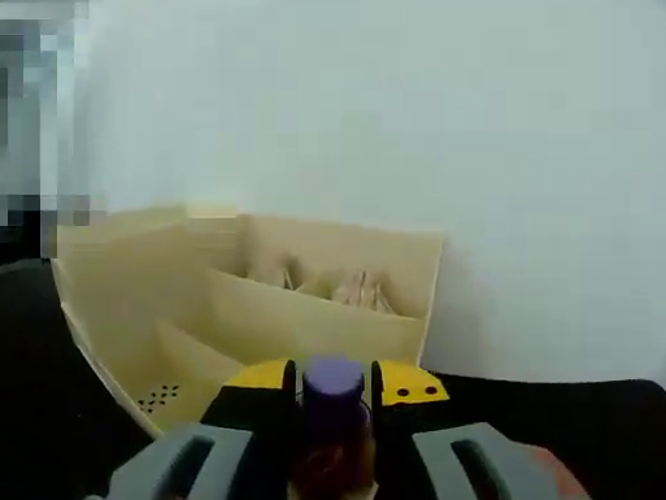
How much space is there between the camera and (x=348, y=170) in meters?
0.27

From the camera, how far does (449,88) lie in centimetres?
21.0

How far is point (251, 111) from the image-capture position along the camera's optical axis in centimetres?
29.8

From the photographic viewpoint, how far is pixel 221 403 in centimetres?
7.2

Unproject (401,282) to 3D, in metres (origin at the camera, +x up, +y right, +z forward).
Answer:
(-0.031, 0.064, 0.251)

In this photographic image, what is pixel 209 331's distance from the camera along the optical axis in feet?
0.85

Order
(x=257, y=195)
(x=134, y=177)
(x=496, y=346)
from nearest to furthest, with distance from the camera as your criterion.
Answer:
(x=496, y=346), (x=257, y=195), (x=134, y=177)

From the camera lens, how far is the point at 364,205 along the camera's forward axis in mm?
271

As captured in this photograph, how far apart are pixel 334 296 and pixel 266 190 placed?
14.8 cm

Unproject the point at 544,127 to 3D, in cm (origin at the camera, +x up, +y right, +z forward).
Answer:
(11.1, 19.9, 18.2)

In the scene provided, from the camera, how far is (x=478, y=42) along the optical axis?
0.18 m

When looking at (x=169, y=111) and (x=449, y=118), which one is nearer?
(x=449, y=118)

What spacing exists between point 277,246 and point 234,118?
17.6 cm

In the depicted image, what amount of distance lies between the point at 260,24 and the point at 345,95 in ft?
0.60

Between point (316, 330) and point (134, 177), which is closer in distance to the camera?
point (316, 330)

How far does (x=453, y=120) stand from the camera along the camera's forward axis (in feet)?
0.71

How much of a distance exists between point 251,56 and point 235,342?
1.122ft

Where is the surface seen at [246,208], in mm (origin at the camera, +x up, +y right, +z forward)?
(51, -108, 328)

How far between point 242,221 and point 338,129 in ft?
0.48

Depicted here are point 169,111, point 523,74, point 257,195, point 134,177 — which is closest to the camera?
point 523,74

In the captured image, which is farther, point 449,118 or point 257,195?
point 257,195

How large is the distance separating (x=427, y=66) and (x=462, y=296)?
23.2cm

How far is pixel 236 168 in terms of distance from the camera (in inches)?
12.68
